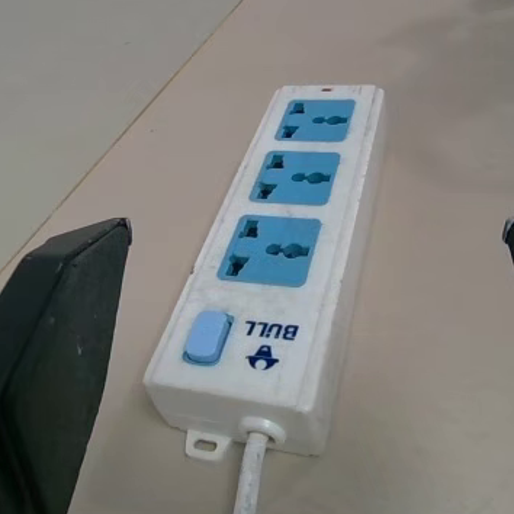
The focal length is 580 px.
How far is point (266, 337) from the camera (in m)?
0.189
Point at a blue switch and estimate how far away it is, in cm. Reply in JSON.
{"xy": [208, 334], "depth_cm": 19.0}
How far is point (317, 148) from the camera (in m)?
0.257
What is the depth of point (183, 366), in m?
0.187
